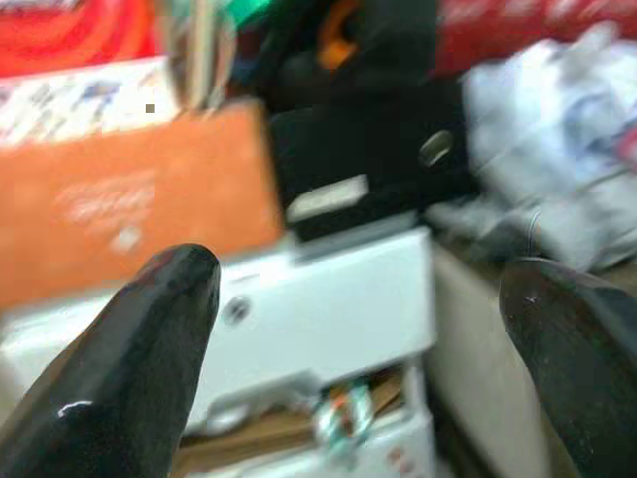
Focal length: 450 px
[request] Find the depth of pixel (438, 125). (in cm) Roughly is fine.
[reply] About 40 cm.
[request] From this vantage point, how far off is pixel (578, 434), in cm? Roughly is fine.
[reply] About 7 cm.
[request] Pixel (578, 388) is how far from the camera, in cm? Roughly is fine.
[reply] About 7 cm.
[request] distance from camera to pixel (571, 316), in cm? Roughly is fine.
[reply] About 7 cm.
